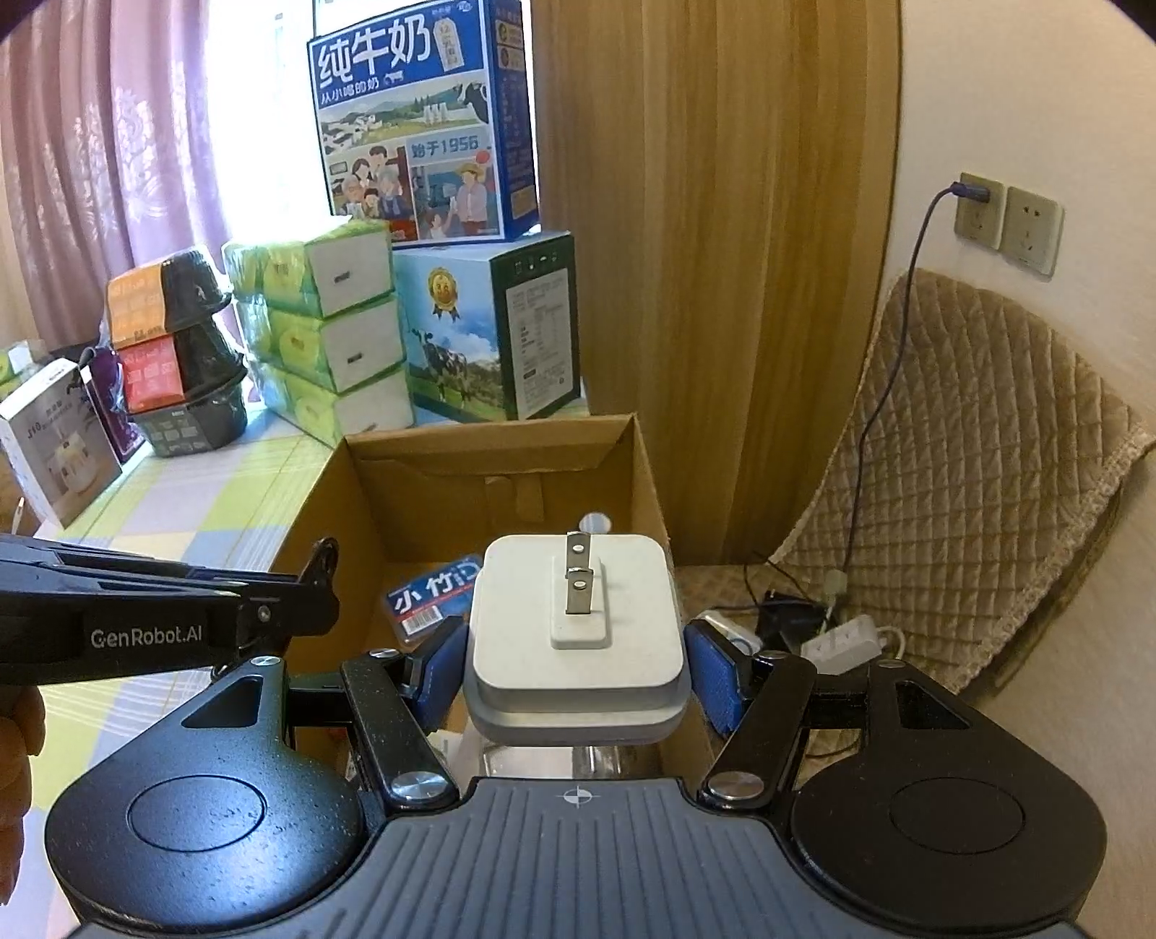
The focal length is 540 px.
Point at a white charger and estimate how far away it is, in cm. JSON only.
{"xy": [576, 656], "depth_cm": 12.2}
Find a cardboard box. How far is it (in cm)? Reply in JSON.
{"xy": [407, 503], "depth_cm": 40.2}
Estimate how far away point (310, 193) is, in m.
1.338
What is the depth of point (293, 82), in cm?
109.1
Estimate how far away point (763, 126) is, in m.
0.535
